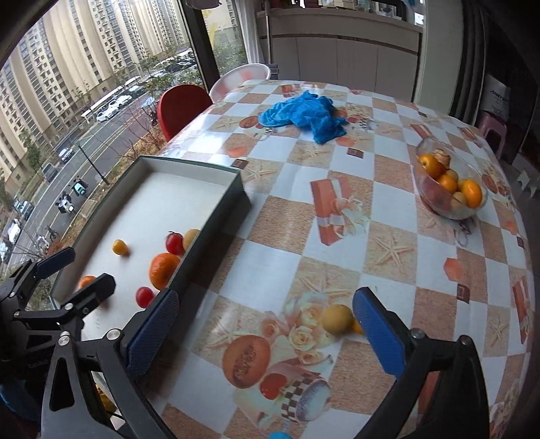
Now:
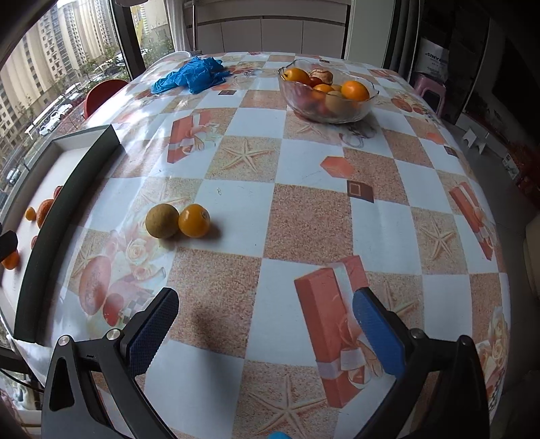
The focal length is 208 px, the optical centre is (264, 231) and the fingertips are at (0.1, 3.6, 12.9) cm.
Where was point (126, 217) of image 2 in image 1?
[284, 300]
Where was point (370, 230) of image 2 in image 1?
[463, 326]
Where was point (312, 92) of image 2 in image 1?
[442, 188]
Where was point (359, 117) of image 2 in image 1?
[469, 214]
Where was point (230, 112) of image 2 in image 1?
[368, 187]
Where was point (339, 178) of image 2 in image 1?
[453, 281]
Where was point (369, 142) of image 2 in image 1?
[471, 238]
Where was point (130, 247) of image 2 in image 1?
[294, 333]
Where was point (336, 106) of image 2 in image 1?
[458, 207]
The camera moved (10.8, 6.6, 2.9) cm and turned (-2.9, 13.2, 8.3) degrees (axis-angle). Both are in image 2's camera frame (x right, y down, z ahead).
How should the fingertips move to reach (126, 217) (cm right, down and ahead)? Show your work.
Same point in image 1: (284, 300)
Lens distortion: too large to triangulate
Depth by eye ~ 15.6 cm
Right of the camera ~ -12.5 cm
Down from the camera ~ -1.2 cm
Offset = (right, down, depth) - fingertips = (-12.5, -1.2, 15.6) - (0.1, 3.6, 12.9) = (-12.6, -4.8, 2.7) cm
Between the fingers? no
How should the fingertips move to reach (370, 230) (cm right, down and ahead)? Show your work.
Same point in image 1: (463, 326)
Lens distortion: too large to triangulate
Depth by eye ~ 14.5 cm
Right of the camera ~ 8.1 cm
Down from the camera ~ 0.0 cm
Offset = (right, down, depth) - fingertips = (8.1, 0.0, 14.5) - (0.1, 3.6, 12.9) = (8.0, -3.6, 1.6) cm
Between the fingers? no
